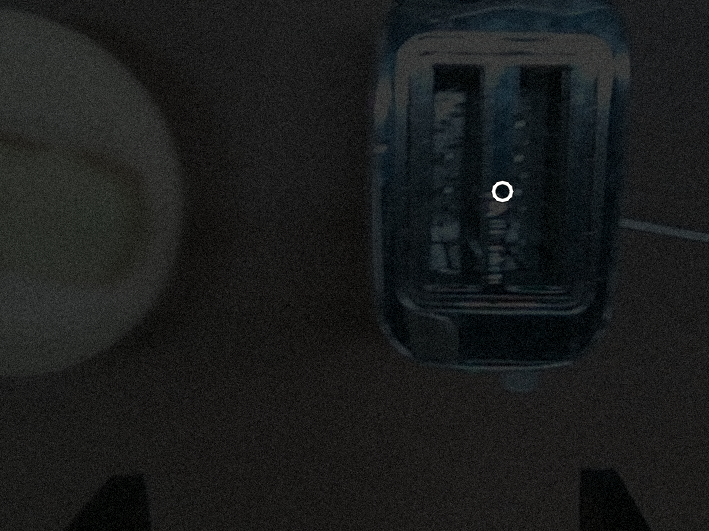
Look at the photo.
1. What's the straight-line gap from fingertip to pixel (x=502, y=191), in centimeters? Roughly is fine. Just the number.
31
